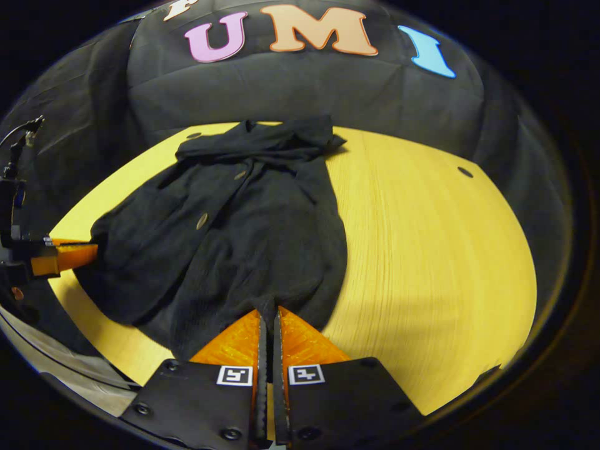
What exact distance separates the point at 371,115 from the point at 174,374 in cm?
76.8

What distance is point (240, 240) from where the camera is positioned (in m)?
0.233

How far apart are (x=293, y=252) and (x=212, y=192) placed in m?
0.167

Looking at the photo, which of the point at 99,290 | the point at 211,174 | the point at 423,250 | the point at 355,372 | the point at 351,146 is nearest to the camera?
the point at 355,372

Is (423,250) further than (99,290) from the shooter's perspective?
Yes

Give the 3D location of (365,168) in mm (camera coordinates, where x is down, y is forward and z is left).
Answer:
(-135, 404, -139)

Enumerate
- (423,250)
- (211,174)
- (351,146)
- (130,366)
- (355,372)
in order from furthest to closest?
(351,146)
(211,174)
(423,250)
(130,366)
(355,372)

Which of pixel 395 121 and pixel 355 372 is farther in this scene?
pixel 395 121

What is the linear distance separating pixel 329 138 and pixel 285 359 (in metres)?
0.446

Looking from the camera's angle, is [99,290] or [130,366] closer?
[130,366]

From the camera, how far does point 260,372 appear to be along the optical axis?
2.56 inches

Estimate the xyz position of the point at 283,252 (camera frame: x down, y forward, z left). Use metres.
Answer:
(0.034, 0.227, 0.018)

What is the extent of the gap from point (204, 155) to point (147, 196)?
5.55 inches

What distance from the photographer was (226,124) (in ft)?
2.093

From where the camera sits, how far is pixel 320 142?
1.304 ft

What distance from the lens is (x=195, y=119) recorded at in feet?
2.160

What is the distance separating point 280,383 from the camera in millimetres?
58

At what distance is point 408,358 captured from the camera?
0.486 feet

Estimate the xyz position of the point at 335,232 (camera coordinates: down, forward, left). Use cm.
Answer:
(0.9, 25.1, -4.5)

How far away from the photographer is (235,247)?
225mm

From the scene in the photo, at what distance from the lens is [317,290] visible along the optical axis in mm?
193

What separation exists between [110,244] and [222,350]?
25.9 cm

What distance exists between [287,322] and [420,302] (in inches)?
6.99
